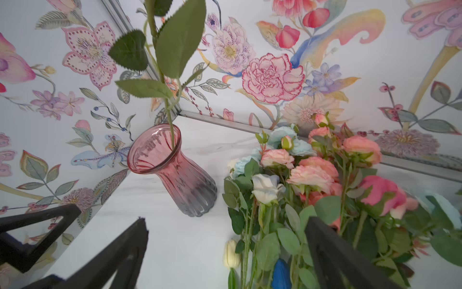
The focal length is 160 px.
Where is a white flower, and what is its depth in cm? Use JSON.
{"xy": [267, 191], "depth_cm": 29.5}
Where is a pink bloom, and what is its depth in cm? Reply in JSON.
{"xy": [272, 81], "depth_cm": 39.2}
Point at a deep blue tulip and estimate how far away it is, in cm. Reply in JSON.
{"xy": [281, 275], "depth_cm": 26.3}
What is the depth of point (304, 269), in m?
0.236
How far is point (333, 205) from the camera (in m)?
0.260
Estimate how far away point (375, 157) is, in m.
0.311
